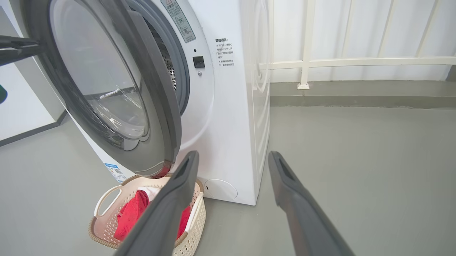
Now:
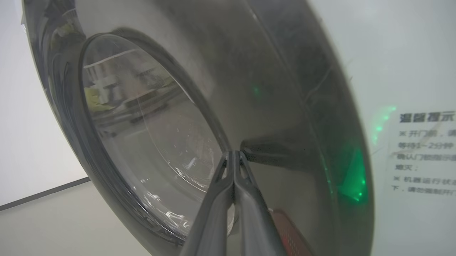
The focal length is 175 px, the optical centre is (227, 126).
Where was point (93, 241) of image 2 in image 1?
[59, 171]
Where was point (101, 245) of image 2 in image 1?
[69, 172]
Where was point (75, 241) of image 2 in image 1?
[40, 174]
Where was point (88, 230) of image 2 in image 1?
[51, 165]
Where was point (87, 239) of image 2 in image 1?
[52, 171]
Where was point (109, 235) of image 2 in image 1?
[74, 165]
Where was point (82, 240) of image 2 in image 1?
[47, 172]
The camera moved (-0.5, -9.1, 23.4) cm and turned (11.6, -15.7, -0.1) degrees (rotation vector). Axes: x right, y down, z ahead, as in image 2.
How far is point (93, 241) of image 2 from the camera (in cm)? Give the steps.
Match in image 1: (59, 171)
Lens distortion: too large to triangulate
Depth by eye ≈ 71.1 cm
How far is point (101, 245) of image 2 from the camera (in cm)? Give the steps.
Match in image 1: (69, 172)
Lens distortion: too large to triangulate
Depth by eye ≈ 67.4 cm
